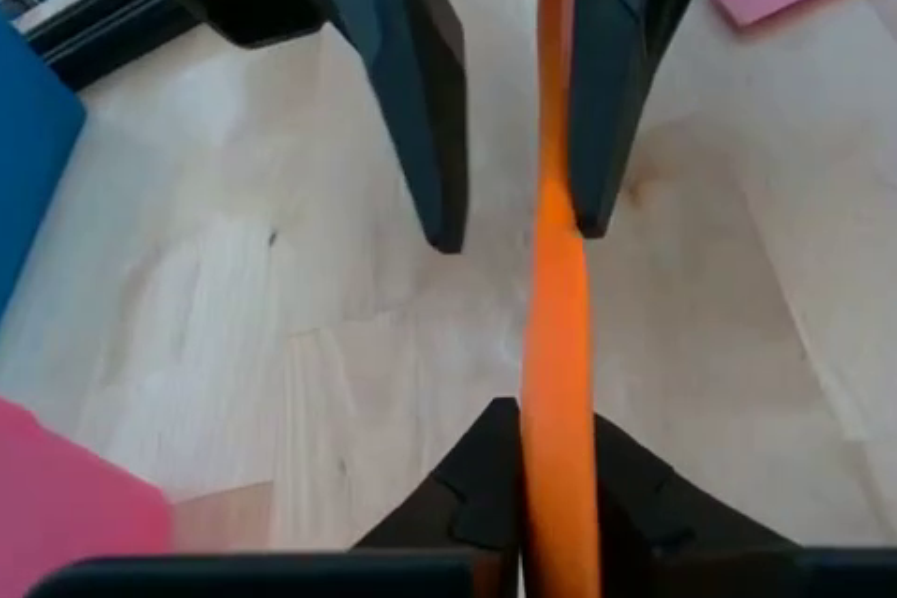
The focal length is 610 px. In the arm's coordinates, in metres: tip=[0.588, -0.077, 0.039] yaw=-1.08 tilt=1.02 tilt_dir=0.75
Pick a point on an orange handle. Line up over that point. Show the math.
Orange handle: pixel (553, 475)
Spot straight below the gripper: (574, 480)
Gap right in the picture: about 0.012 m (measured parallel to the ground, though from here the point appears left of the landing spot)
Gap up in the picture: about -0.021 m
Picture right, in the arm's axes = (cos(yaw), sin(yaw)) = (cos(-1.08), sin(-1.08)) = (0.471, -0.882)
Picture up, in the arm's axes = (-sin(yaw), cos(yaw)) = (0.882, 0.471)
Move = gap right * picture right + gap up * picture up = 0.012 * (0.471, -0.882) + (-0.021) * (0.882, 0.471) = (-0.013, -0.020) m
New position = tip + move = (0.588, -0.077) + (-0.013, -0.020) = (0.575, -0.097) m
Length of the move = sqrt((-0.013)^2 + (-0.020)^2) = 0.024 m
Lined up before moving (within 0.02 m)? 0.024 >= 0.02, so no
